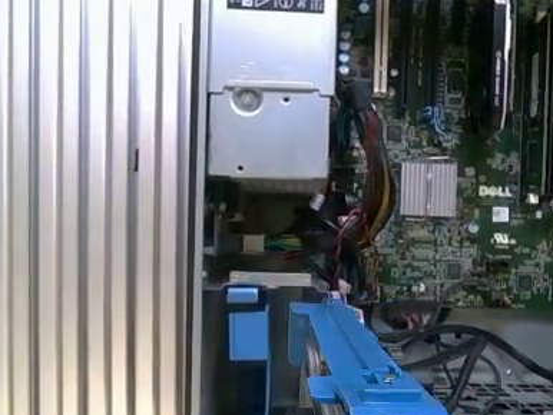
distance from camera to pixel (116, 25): 19.5 in
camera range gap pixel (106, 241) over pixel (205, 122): 7.1 in
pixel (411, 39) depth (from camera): 18.0 in
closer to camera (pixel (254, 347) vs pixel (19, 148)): pixel (254, 347)
